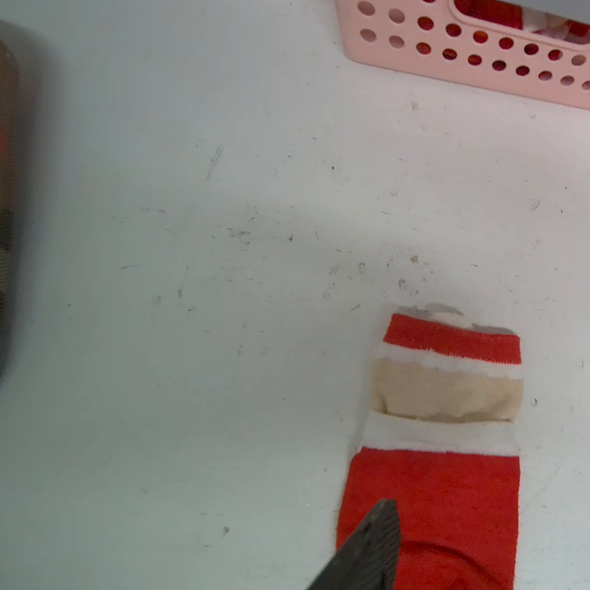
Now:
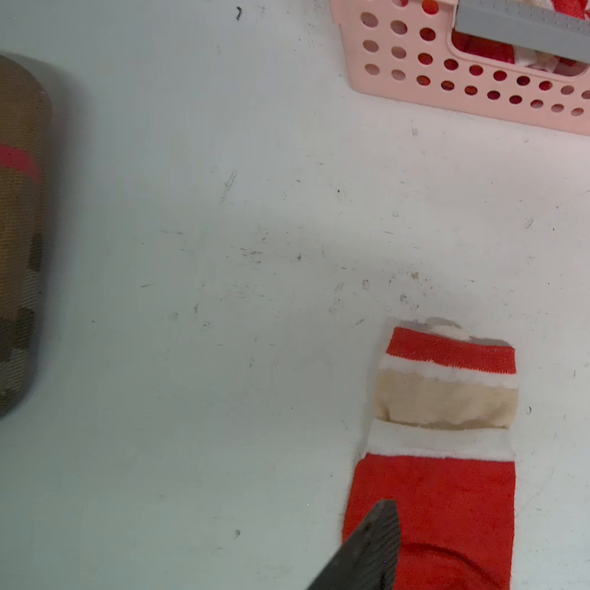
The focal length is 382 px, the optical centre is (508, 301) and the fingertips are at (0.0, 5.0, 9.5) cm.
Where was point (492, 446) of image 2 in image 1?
[495, 440]
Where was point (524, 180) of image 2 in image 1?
[530, 158]
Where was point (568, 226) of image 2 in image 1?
[577, 208]
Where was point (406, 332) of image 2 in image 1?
[405, 319]
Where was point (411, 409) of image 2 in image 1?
[410, 400]
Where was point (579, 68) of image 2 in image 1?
out of view
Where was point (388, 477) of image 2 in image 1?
[386, 471]
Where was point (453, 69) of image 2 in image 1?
[455, 36]
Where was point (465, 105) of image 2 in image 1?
[468, 77]
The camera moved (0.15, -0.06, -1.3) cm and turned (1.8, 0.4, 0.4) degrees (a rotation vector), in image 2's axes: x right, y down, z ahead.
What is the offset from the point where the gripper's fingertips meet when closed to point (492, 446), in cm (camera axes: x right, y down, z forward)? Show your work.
In image 1: (495, 440)
Lens distortion: small
With the camera's turn undone = (495, 440) rotated by (-1.8, -0.4, -0.4) degrees = (493, 454)
Shift in y = 454 − 446 = 8 px, too small to triangulate
Depth ≈ 19.9 cm
Right of the camera ≈ -0.8 cm
Down from the camera ≈ 7.1 cm
Offset = (right, down, depth) − fingertips = (-0.8, 7.1, 19.9) − (0.0, 5.0, 9.5) = (-0.8, 2.1, 10.4) cm
Is that point where the fingertips would close? no
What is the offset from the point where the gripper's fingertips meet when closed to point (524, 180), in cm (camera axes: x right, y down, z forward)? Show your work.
In image 1: (530, 158)
Lens distortion: small
With the camera's turn undone = (530, 158) rotated by (-1.8, -0.4, -0.4) degrees = (526, 171)
Shift in y = 171 − 180 = -9 px, too small to triangulate
Depth ≈ 26.1 cm
Right of the camera ≈ 1.1 cm
Down from the camera ≈ -7.8 cm
Offset = (right, down, depth) − fingertips = (1.1, -7.8, 26.1) − (0.0, 5.0, 9.5) = (1.1, -12.8, 16.6) cm
Is that point where the fingertips would close? no
